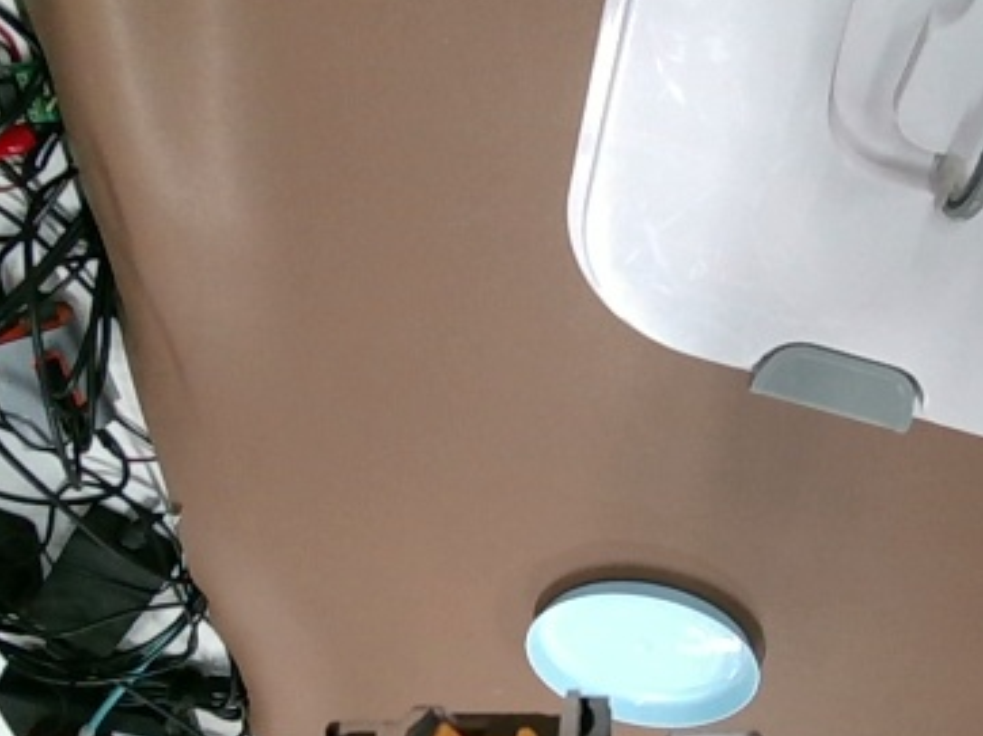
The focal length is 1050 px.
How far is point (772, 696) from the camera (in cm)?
85.5
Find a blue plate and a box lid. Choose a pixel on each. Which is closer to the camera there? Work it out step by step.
Blue plate: pixel (639, 647), depth ≈ 82.2 cm
Box lid: pixel (818, 172), depth ≈ 35.1 cm
Compare the depths: 35.1 < 82.2
Closer: box lid
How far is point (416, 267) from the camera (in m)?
0.605
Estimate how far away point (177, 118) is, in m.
0.558
